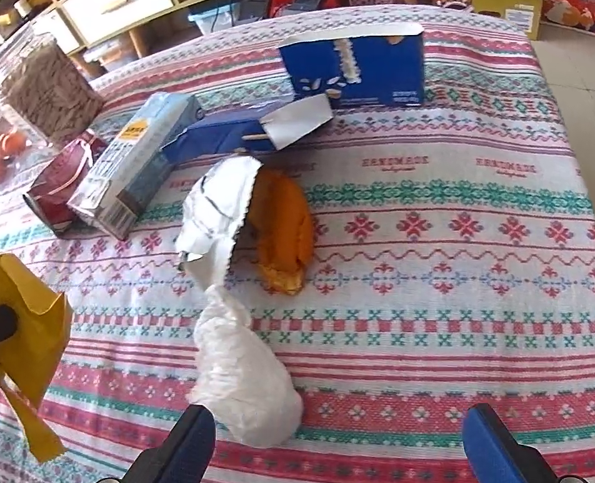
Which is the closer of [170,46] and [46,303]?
[46,303]

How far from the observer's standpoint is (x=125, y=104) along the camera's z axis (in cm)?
36.9

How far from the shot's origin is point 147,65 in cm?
40.4

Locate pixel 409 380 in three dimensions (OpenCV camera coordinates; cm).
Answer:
(4.9, 6.1, 15.7)

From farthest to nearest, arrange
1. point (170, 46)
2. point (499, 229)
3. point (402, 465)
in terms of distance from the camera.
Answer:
1. point (170, 46)
2. point (499, 229)
3. point (402, 465)

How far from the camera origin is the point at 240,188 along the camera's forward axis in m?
0.18

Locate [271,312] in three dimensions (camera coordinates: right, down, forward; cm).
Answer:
(-1.4, 3.7, 19.7)

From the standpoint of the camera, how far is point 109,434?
0.602ft

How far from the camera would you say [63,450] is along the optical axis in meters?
0.16

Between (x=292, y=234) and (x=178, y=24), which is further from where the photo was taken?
(x=178, y=24)

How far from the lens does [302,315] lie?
0.19 m

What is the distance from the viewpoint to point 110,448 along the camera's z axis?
17.9 cm

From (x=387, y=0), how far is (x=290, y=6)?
0.911 feet

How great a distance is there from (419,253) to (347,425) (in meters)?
0.09

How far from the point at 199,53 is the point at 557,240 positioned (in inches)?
15.25

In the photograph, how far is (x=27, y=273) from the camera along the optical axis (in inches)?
6.89

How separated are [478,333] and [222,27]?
43.86 inches

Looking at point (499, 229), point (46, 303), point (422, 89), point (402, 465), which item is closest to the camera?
point (402, 465)

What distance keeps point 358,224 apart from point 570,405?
5.72 inches

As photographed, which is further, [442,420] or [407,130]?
[407,130]

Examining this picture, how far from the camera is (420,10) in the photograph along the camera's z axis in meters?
0.33

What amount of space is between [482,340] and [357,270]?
0.236ft

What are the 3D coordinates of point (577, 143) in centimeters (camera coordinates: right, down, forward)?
(51.6, -21.4, 57.6)
